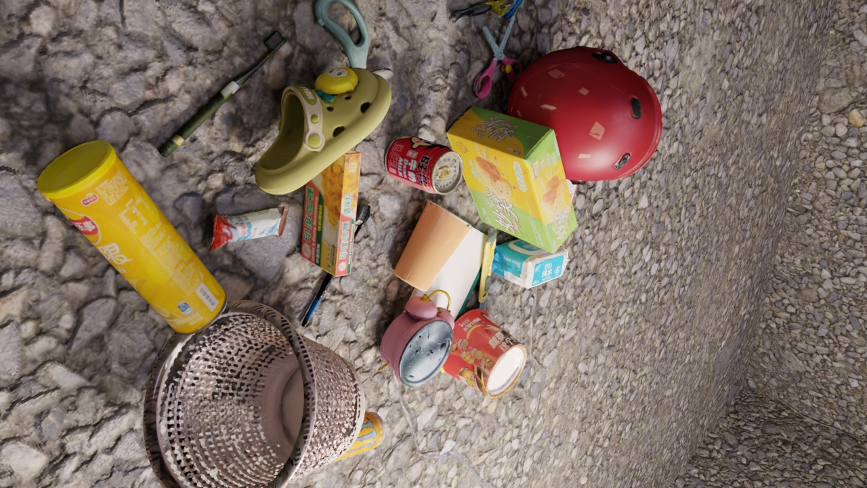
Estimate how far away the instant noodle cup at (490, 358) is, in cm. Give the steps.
Opposite edges: (453, 328), (523, 368)
Real size across the view ≈ 14.5 cm
Apparent size = √((523 - 453)² + (368 - 328)²) = 81 px
Focal length ≈ 620 px
Distance = focal length · real size / apparent size = 620 · 14.5 / 81 = 111.0 cm
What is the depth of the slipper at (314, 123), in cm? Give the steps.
Opposite edges: (255, 180), (387, 79)
Real size across the view ≈ 18.3 cm
Apparent size = √((387 - 255)² + (180 - 79)²) = 166 px
Distance = focal length · real size / apparent size = 620 · 18.3 / 166 = 68.3 cm
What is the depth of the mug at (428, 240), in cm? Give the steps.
Opposite edges: (450, 212), (407, 283)
Real size across the view ≈ 12.6 cm
Apparent size = √((450 - 407)² + (283 - 212)²) = 83 px
Distance = focal length · real size / apparent size = 620 · 12.6 / 83 = 94.1 cm
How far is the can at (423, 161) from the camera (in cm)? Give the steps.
Opposite edges: (385, 152), (462, 178)
Real size across the view ≈ 11.1 cm
Apparent size = √((462 - 385)² + (178 - 152)²) = 81 px
Distance = focal length · real size / apparent size = 620 · 11.1 / 81 = 85.0 cm
